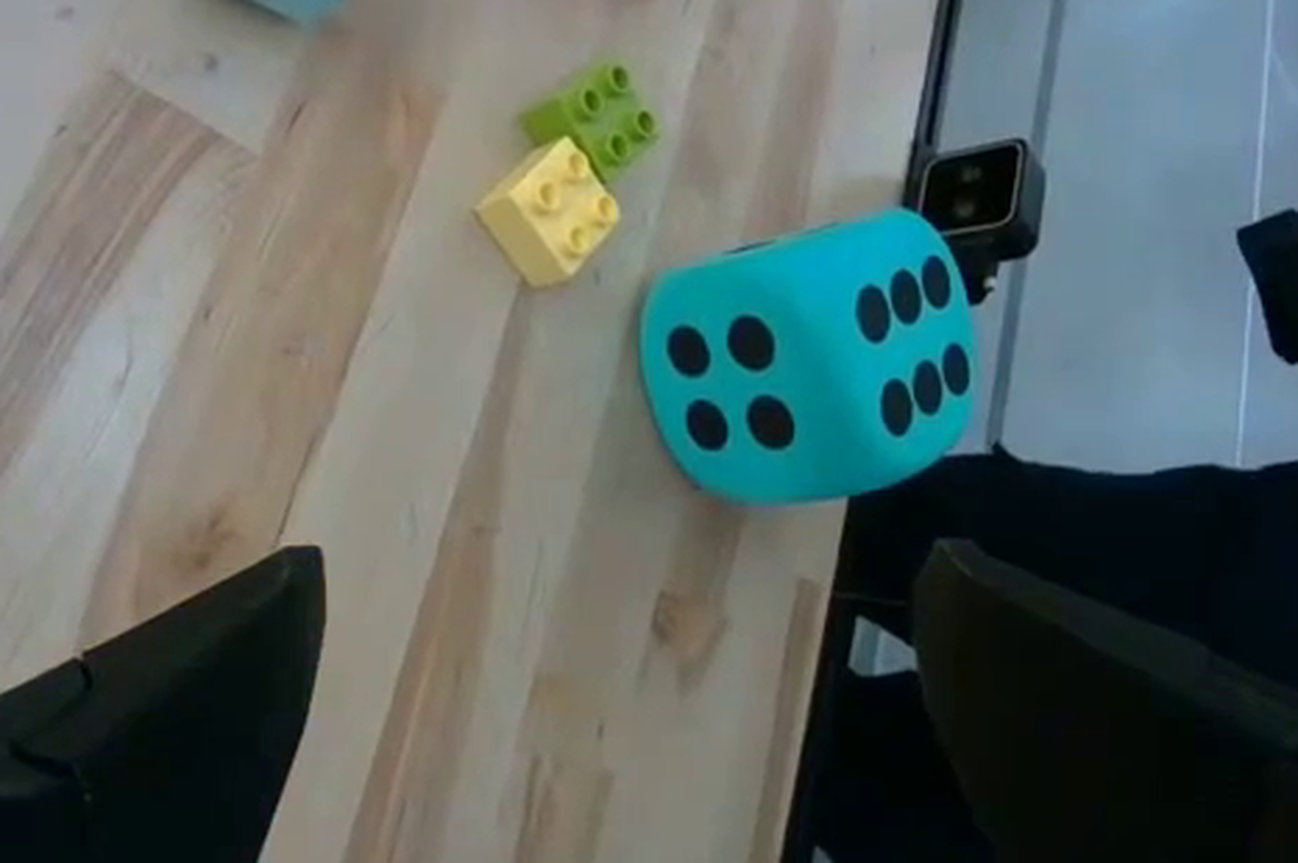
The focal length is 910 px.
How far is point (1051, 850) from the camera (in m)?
0.079
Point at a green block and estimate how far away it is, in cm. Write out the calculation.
Pixel: (589, 112)
Endpoints: (564, 85), (622, 170)
Span in the image = √((622 - 564)² + (170 - 85)²) = 103 px
Physical span ≈ 3.1 cm
Distance = focal length × physical span / span in the image = 910 × 3.1 / 103 = 27.4 cm
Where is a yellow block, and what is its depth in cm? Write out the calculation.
Pixel: (547, 210)
Endpoints: (502, 249), (600, 181)
Span in the image = √((600 - 502)² + (249 - 181)²) = 119 px
Physical span ≈ 3.7 cm
Distance = focal length × physical span / span in the image = 910 × 3.7 / 119 = 28.3 cm
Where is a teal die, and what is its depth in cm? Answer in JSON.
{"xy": [806, 360], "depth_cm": 25.9}
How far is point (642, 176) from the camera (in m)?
0.320
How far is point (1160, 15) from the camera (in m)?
2.975
